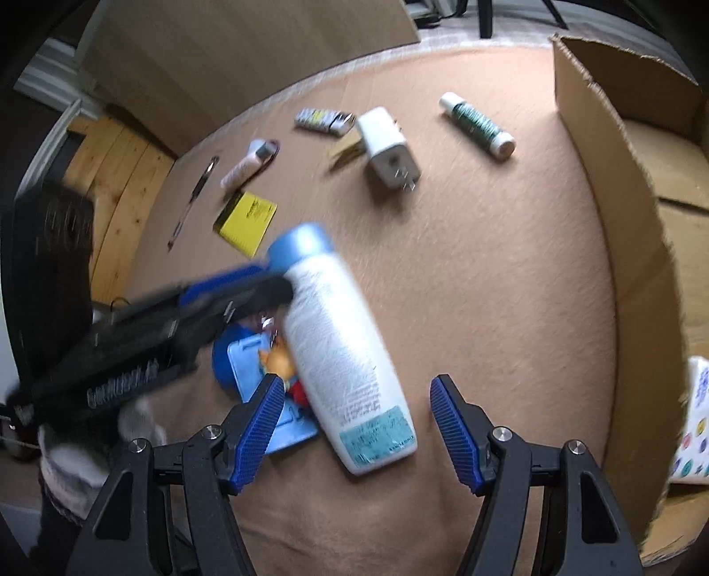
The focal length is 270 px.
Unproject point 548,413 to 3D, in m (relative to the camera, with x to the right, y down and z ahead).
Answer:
(0.091, 0.050, 0.098)

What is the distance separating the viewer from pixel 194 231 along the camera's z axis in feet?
0.968

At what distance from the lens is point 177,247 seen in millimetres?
313

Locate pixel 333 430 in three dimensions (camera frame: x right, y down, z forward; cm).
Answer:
(-1.1, 6.1, 12.6)

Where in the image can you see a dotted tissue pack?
[691,425]

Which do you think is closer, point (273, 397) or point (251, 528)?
point (273, 397)

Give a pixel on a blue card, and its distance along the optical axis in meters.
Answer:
(291, 430), 0.151 meters

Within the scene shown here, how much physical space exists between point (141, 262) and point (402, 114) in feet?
1.663

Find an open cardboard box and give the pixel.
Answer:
(621, 186)

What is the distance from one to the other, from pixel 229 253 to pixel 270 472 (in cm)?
19.5

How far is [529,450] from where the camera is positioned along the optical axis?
6.2cm

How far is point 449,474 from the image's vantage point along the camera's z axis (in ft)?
0.371

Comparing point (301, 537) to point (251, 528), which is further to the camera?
point (251, 528)

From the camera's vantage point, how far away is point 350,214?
179 mm

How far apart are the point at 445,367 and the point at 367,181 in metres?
0.134

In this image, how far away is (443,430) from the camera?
0.316 feet

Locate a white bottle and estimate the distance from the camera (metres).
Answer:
(343, 354), 0.128 metres

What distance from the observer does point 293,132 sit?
9.64 inches

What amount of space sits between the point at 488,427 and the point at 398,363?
0.224 feet

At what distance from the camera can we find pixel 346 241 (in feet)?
0.575

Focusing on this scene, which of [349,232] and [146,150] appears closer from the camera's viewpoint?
[349,232]

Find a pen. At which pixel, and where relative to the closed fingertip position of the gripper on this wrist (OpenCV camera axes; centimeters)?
[194,195], offset (-23.2, -19.7, 19.0)
